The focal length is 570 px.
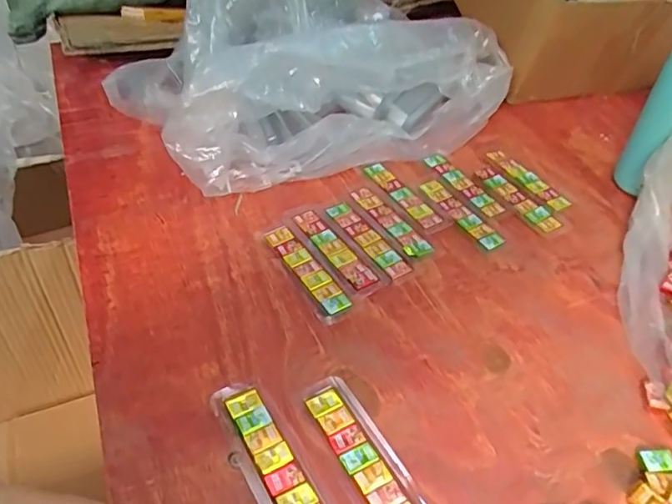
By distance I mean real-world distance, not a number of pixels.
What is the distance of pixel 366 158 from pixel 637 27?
411 millimetres

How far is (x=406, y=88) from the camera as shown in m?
0.715

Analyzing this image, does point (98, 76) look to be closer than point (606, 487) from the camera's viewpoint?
No

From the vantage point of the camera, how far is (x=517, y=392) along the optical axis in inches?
18.70

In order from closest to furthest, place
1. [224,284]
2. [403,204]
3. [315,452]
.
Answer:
[315,452] < [224,284] < [403,204]

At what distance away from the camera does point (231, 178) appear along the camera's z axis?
62.5cm

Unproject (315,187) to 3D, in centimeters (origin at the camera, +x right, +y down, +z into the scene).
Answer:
(-2.4, -7.5, 65.5)

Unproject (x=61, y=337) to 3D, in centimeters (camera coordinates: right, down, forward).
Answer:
(-37.1, 11.6, 76.3)

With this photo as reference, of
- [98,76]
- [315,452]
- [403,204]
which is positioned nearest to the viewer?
[315,452]

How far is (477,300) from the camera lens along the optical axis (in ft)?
1.809

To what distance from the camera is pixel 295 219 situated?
0.599 metres

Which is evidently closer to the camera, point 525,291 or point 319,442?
point 319,442

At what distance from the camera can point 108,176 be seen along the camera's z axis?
63.1cm

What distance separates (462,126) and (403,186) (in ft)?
0.495

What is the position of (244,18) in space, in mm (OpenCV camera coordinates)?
(-107, -272, 660)

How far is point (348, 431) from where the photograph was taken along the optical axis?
0.431 metres

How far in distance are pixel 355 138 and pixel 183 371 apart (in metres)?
0.354

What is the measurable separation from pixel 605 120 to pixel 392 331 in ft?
1.720

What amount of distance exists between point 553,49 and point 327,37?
0.342 metres

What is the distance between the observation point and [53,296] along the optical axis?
71.3 cm

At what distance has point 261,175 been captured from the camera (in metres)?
0.639

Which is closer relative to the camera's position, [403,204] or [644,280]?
[644,280]

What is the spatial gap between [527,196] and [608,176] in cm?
13.4
